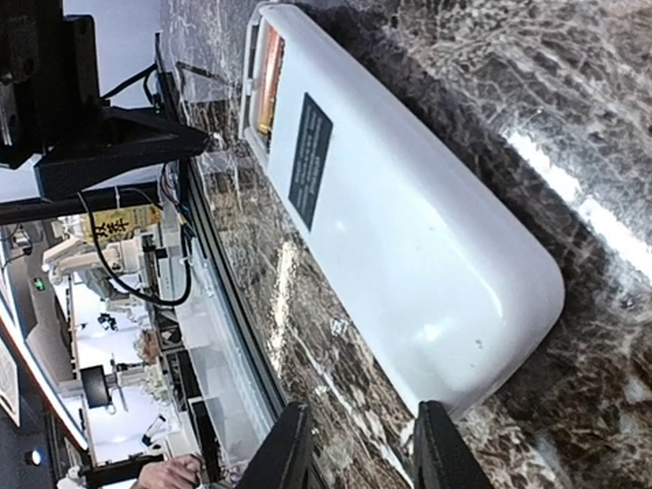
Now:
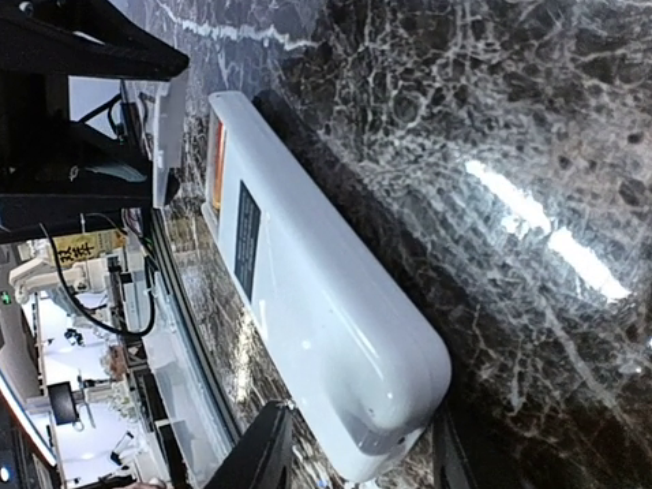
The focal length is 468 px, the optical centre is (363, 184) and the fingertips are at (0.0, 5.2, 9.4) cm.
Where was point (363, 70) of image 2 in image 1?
out of view
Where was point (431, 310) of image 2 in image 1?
[519, 190]
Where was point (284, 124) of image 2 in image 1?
[343, 31]
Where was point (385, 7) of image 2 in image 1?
out of view
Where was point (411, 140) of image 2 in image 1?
[491, 5]
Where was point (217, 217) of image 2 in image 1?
[266, 142]
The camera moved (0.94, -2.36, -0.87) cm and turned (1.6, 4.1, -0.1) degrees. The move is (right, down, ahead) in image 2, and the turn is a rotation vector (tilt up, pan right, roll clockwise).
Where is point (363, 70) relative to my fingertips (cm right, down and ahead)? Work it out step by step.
Match in image 1: out of view, so can't triangulate
Depth ≈ 10.9 cm
Right of the camera = (x - centre x) * depth / focal length = (363 - 363) * 10.9 / 468 = 0.0 cm
Down from the camera = (y - centre y) * depth / focal length = (70 - 184) * 10.9 / 468 = -2.7 cm
Offset = (right, down, depth) - fingertips = (0.0, -2.7, 10.9) - (0.0, 5.2, 9.4) = (0.0, -7.9, 1.5) cm
Between the fingers? no
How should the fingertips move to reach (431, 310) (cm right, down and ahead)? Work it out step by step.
Match in image 1: (519, 190)
Lens distortion: small
Corrected for the turn = (519, 190) rotated by (-1.6, -4.1, 0.1) degrees = (483, 203)
Shift in y = 203 - 310 = -107 px
Pixels from centre = 203 - 184 = 19 px
Depth = (focal length * move down - pixels from centre * move ahead) / shift = (468 * (-2.36) - 19 * (-0.87)) / (-107) = (-1104.48 - (-16.53)) / (-107) = -1087.95 / (-107) = 10.2 cm
Right of the camera = (x - centre x) * depth / focal length = (431 - 363) * 10.2 / 468 = 1.5 cm
Down from the camera = (y - centre y) * depth / focal length = (310 - 184) * 10.2 / 468 = 2.7 cm
Offset = (right, down, depth) - fingertips = (1.5, 2.7, 10.2) - (0.0, 5.2, 9.4) = (1.5, -2.5, 0.8) cm
Between the fingers? no
